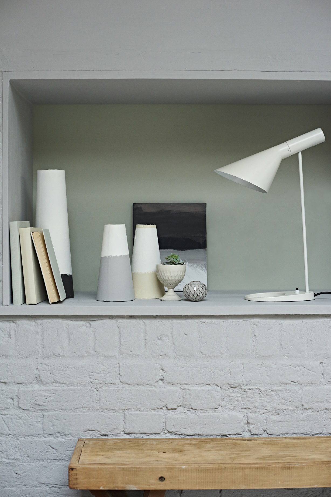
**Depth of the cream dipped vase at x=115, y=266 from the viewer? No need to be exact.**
About 1.8 m.

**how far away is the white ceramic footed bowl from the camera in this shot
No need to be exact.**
Depth: 1.8 m.

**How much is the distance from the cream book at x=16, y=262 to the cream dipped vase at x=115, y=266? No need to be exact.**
Around 0.3 m.

